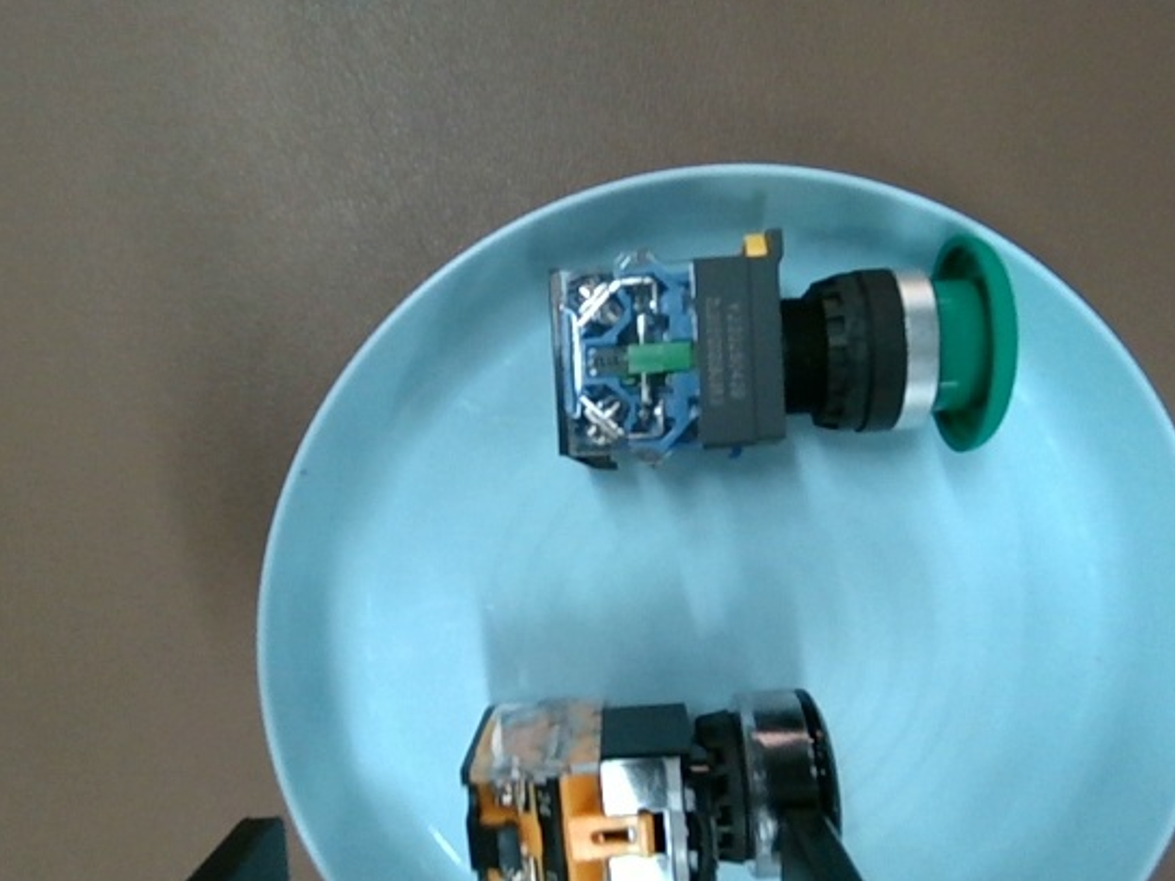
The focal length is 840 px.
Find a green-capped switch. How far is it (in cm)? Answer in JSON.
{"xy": [759, 368], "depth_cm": 14.4}
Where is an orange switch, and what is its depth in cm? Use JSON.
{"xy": [629, 821], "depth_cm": 14.5}
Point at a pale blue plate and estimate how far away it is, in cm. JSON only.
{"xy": [392, 530], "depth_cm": 17.6}
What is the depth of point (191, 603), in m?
0.18
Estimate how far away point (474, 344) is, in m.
0.17
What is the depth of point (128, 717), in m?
0.19
